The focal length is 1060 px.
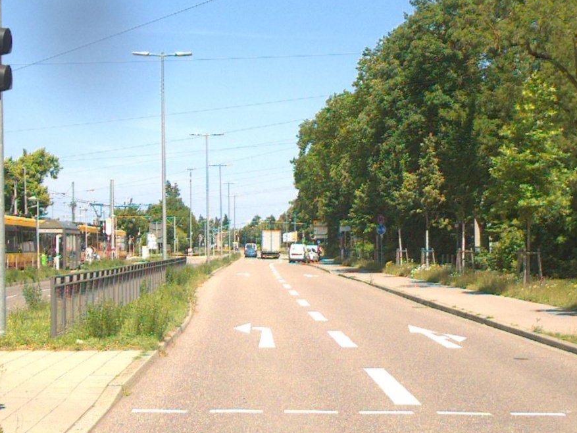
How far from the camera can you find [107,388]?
34.7 ft

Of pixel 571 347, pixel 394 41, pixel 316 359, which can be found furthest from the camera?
pixel 394 41

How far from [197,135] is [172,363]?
58295mm

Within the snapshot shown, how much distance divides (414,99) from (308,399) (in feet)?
166

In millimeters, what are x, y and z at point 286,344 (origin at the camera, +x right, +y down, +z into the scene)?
(-36, 1889, 16427)

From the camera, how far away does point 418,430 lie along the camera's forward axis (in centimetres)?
882

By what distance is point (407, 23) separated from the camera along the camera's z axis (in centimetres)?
6355

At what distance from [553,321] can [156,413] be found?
1234 cm

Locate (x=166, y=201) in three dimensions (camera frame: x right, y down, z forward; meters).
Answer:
(-4.79, -0.55, 41.72)

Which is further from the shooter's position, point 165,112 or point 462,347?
point 165,112

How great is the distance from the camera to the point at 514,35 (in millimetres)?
33667

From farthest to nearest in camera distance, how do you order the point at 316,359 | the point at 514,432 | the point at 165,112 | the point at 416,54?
the point at 416,54 → the point at 165,112 → the point at 316,359 → the point at 514,432

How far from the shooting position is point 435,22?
195ft

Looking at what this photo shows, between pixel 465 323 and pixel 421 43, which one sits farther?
pixel 421 43

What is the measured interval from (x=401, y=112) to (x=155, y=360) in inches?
1880

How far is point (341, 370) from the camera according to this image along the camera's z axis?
13.1m

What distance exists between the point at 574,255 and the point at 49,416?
37725 mm

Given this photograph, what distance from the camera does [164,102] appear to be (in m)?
41.8

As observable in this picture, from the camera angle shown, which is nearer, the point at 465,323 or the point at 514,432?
the point at 514,432

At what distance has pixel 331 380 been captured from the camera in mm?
12122

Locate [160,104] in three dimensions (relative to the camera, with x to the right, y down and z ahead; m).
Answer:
(-5.00, -4.21, 41.79)

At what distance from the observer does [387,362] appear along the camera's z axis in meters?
13.9

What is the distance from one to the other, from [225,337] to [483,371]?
231 inches
